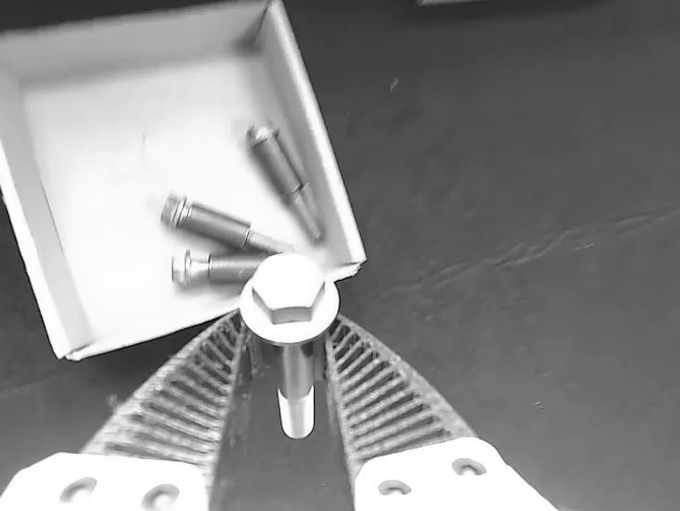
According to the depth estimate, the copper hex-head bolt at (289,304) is eleven centimetres from the camera.
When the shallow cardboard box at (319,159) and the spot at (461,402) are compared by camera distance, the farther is the spot at (461,402).
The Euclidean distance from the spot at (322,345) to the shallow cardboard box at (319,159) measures seventeen centimetres.
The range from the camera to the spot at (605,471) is thirty-four centimetres.
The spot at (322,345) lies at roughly twelve centimetres from the camera.
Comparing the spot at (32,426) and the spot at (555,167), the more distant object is the spot at (555,167).
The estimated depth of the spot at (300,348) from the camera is twelve centimetres.
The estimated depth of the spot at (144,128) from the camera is twenty-seven centimetres.
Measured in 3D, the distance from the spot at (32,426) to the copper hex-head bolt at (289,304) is twenty-one centimetres.
